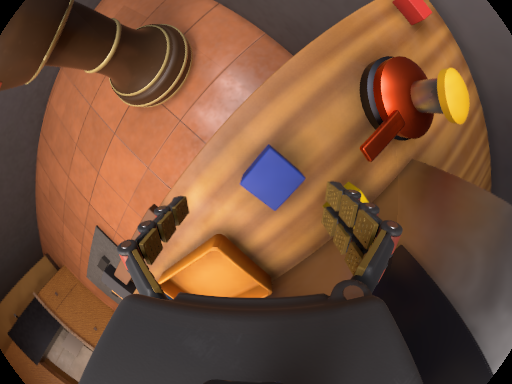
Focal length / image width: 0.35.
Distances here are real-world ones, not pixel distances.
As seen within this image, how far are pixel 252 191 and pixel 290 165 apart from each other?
0.149ft

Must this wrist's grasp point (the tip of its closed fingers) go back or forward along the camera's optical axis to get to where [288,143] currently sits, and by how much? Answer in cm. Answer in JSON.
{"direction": "forward", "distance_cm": 2.7}

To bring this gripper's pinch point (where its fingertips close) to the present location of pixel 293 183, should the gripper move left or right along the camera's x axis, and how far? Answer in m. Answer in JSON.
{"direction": "right", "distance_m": 0.037}

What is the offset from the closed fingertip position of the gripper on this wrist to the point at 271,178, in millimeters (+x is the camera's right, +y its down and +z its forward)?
(15, -24, 7)

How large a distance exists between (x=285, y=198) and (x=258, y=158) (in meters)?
0.049

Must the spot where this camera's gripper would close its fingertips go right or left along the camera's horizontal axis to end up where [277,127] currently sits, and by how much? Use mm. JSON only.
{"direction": "right", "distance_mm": 24}

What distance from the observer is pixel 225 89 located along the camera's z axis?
90.7 centimetres

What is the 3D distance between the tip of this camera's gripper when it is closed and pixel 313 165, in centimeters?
8.8

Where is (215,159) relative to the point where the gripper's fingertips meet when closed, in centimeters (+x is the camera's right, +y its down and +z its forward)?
(-4.7, -4.9, 3.5)

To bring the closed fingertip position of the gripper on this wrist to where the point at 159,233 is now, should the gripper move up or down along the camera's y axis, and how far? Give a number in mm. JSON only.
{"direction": "down", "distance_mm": 21}

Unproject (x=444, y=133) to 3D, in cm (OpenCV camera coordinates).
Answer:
(31.9, -9.9, 17.4)

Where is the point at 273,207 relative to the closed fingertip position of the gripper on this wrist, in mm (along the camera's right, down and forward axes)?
(18, 5, 18)

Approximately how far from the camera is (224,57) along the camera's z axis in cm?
83.3

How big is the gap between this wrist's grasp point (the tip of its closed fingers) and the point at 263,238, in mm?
91

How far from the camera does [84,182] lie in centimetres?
112.2

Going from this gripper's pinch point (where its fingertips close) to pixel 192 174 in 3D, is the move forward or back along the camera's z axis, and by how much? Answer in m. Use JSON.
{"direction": "forward", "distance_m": 0.042}

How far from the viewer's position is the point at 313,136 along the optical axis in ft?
0.630

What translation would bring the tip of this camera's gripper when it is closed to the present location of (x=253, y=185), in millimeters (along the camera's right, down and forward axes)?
(-2, -18, 10)

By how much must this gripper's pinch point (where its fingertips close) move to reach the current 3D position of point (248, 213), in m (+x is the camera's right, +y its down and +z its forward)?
(-0.009, 0.016, 0.059)

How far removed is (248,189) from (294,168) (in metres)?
0.050
